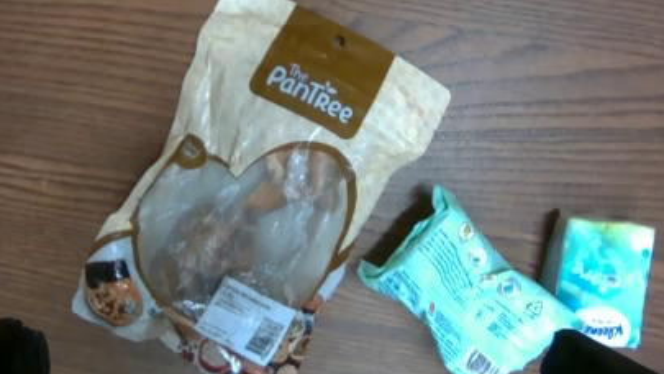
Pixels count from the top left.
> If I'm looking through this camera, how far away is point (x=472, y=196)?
about 34.5 cm
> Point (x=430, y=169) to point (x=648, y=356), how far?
about 18.3 cm
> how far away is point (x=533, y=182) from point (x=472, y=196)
about 3.9 cm
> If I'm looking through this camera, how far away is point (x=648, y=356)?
about 35.7 cm
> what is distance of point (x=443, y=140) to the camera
about 34.1 cm
